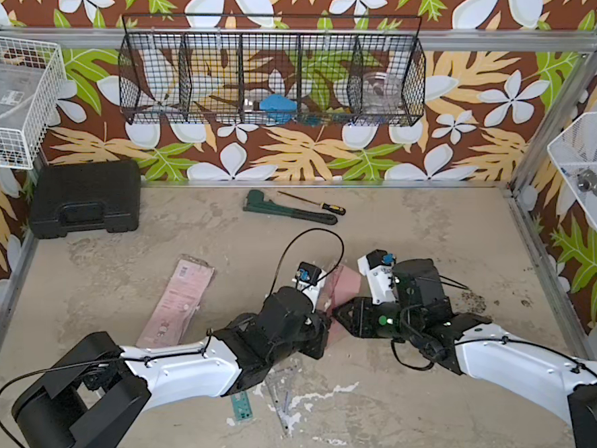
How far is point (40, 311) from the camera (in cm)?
100.8
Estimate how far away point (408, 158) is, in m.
1.217
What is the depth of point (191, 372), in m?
0.561
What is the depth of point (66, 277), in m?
1.067
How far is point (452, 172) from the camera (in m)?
1.251
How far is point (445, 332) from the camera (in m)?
0.681
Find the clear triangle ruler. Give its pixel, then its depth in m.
(281, 385), 0.910 m
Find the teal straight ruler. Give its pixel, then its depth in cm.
(242, 404), 88.9 cm
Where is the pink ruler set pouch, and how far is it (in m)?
(171, 317), 0.985 m
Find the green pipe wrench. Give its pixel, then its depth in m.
(257, 201), 1.179 m
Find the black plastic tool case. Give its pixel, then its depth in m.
(97, 196), 1.188 m
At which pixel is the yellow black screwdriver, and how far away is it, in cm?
(339, 211), 116.1 cm
